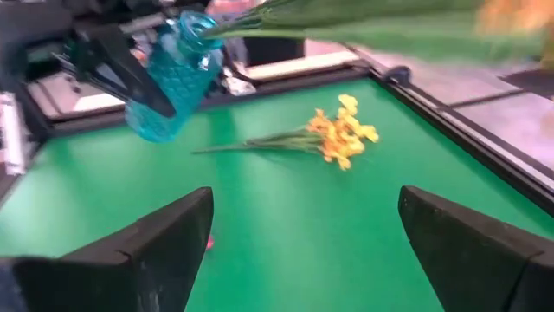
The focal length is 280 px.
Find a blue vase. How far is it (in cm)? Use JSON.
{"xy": [185, 57], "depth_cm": 21.3}
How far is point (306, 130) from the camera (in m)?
0.488
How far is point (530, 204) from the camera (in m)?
0.349
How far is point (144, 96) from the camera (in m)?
0.224
